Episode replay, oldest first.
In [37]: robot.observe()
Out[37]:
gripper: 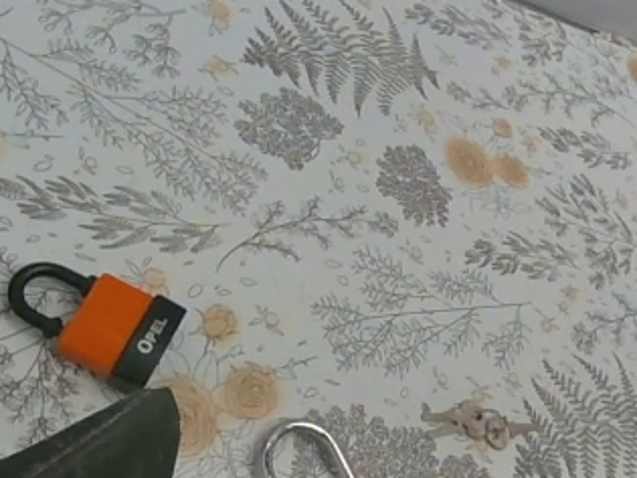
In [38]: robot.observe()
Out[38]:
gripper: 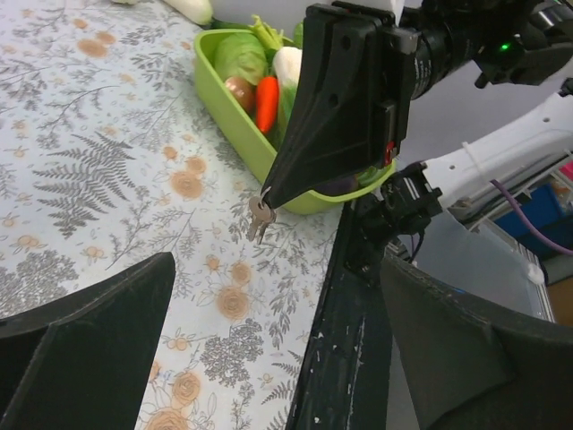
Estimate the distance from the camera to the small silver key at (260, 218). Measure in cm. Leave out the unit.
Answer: 26
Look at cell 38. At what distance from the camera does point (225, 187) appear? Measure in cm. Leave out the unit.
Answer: 51
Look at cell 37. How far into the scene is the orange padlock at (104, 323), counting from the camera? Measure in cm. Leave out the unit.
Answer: 36
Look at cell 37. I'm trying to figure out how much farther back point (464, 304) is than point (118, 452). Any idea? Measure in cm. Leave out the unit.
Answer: 37
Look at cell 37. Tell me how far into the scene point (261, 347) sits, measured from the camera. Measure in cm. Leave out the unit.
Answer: 41
